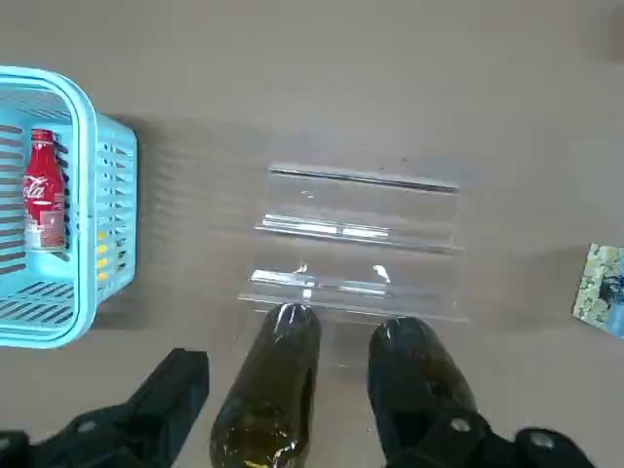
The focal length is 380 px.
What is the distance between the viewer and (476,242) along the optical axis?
0.593m

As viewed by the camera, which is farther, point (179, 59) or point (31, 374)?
point (31, 374)

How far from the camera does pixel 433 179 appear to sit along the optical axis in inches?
22.93

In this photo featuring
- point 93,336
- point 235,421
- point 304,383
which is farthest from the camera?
point 93,336

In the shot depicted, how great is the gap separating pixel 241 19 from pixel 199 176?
24.4cm

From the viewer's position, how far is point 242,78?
57.2 cm

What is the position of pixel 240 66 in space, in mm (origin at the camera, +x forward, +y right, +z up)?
(570, -113, 260)

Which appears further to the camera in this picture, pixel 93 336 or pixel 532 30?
pixel 93 336

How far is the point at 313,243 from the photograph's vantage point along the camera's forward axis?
0.603 m

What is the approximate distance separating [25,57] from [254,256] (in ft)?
1.541

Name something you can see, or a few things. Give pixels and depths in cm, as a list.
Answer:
- red bottle [44, 190]: 56.2 cm

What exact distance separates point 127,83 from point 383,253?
0.480 m

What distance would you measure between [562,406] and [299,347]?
533mm

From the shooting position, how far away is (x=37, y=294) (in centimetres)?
55.8

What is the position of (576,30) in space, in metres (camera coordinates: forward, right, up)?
(0.545, 0.381, 0.302)

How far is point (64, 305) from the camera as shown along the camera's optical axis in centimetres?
52.9

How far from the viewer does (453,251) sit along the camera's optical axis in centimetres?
59.7

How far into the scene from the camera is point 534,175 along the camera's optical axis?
22.67 inches
